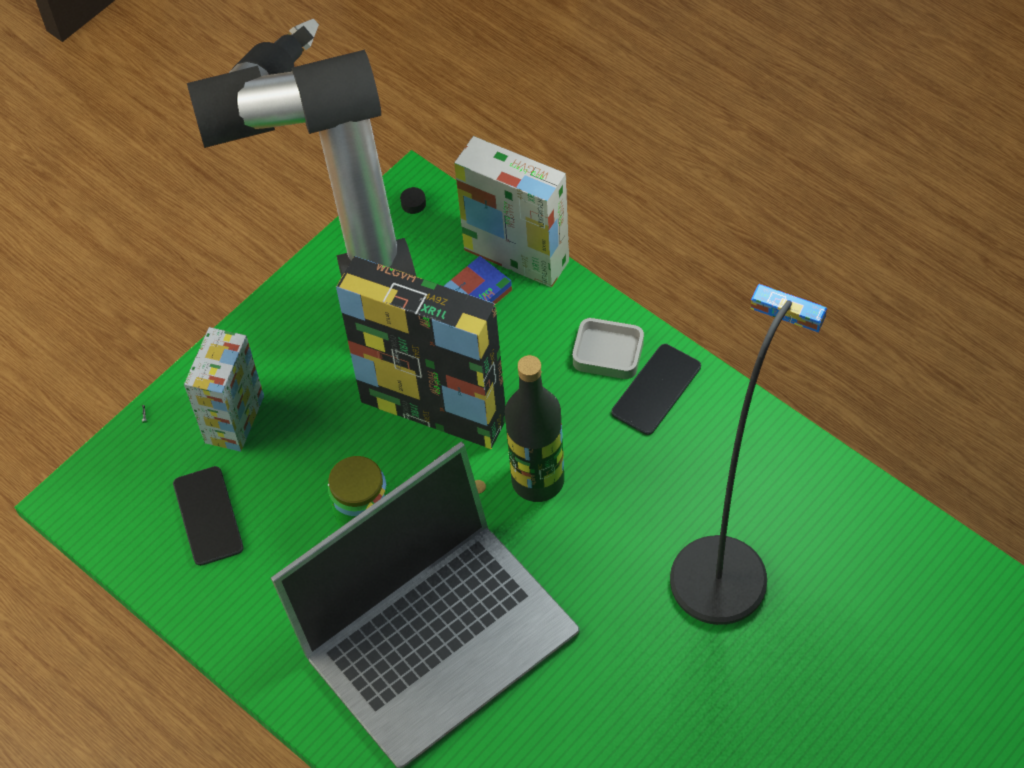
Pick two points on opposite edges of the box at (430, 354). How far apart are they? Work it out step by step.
Actual size ~ 23.1 cm
Edge pixels: (344, 325), (502, 379)
Apparent size = sqrt((502 - 344)**2 + (379 - 325)**2) = 167 px
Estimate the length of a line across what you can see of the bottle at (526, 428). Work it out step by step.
Actual size ~ 7.4 cm
Edge pixels: (506, 430), (561, 427)
Apparent size = sqrt((561 - 506)**2 + (430 - 427)**2) = 55 px
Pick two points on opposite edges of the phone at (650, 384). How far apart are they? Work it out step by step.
Actual size ~ 6.9 cm
Edge pixels: (638, 375), (674, 402)
Apparent size = sqrt((674 - 638)**2 + (402 - 375)**2) = 45 px
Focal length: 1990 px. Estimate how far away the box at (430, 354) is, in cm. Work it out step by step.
Distance = focal length * actual size / apparent size = 1990 * 23.1 / 167 = 275.3 cm
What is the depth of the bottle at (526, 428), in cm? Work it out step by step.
Distance = focal length * actual size / apparent size = 1990 * 7.4 / 55 = 267.7 cm
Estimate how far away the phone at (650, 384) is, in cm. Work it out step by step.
Distance = focal length * actual size / apparent size = 1990 * 6.9 / 45 = 305.1 cm
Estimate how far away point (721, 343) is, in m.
3.93
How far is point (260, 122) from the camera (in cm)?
272.8
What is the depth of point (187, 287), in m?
4.06
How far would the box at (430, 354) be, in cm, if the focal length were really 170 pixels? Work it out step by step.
Distance = focal length * actual size / apparent size = 170 * 23.1 / 167 = 23.5 cm
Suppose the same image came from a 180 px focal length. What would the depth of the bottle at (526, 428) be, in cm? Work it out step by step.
Distance = focal length * actual size / apparent size = 180 * 7.4 / 55 = 24.2 cm
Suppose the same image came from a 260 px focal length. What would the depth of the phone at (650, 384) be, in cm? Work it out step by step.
Distance = focal length * actual size / apparent size = 260 * 6.9 / 45 = 39.9 cm
